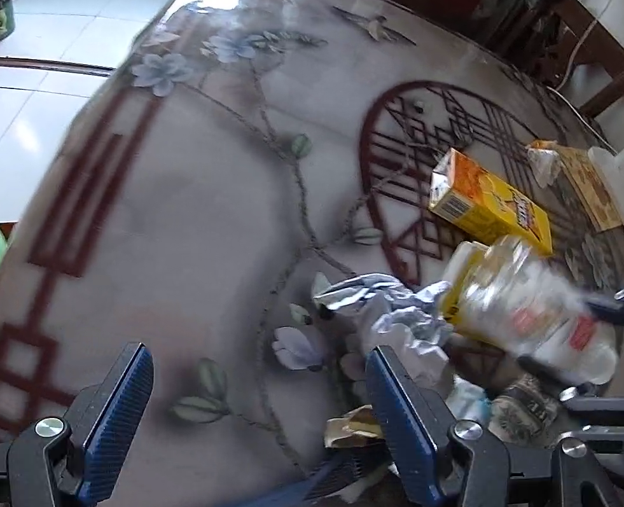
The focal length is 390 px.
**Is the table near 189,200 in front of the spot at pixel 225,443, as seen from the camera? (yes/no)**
no

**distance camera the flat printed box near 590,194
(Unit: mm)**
Estimated at 495 millimeters.

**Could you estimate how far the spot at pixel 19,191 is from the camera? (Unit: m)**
0.930 meters.

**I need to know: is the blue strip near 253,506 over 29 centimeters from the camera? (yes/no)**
no

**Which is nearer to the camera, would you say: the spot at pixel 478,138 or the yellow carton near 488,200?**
Pretty sure it's the yellow carton near 488,200.

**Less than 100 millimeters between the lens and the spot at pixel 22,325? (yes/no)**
no

